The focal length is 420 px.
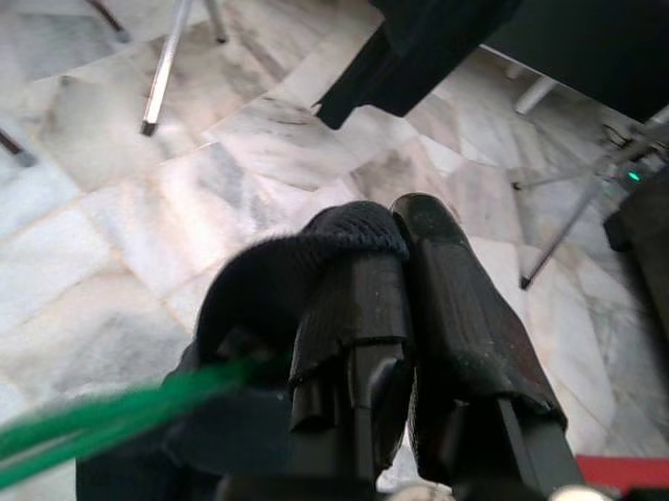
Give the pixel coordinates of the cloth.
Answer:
[262, 283]

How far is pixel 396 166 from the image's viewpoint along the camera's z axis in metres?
1.201

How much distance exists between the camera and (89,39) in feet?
3.233

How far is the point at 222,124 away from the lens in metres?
1.020

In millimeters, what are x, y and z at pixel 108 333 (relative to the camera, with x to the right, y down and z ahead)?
(-393, 152, 715)

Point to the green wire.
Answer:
(95, 423)

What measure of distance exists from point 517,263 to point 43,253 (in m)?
1.126

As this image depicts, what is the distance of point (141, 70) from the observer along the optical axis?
3.291ft

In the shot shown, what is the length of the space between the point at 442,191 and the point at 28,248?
993 millimetres

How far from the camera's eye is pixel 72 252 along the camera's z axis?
756 millimetres

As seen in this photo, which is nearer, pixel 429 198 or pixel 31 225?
pixel 429 198

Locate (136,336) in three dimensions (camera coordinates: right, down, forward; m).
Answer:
(-0.351, 0.161, 0.729)

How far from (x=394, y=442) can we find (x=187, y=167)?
94.2 centimetres

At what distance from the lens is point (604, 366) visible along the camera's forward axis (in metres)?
1.102

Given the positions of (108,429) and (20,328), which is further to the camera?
(20,328)

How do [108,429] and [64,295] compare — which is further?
[64,295]

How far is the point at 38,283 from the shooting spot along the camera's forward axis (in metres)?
0.712

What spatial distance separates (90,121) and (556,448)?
1.034 m

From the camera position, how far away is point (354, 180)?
1.103m
